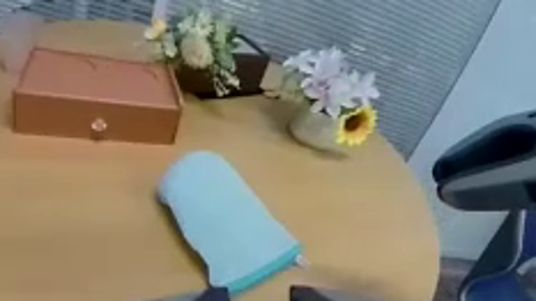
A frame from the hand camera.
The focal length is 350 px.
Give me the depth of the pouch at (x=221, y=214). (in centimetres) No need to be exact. Roughly 43cm
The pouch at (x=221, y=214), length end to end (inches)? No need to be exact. Roughly 7in
